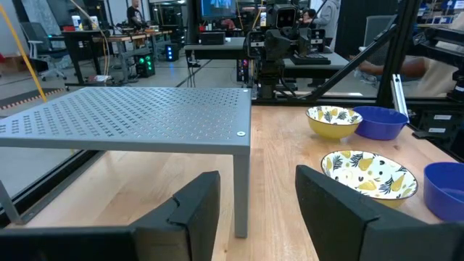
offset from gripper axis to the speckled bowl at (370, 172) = Right 21 centimeters, then down 14 centimeters.
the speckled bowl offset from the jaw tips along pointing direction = 24 centimeters.
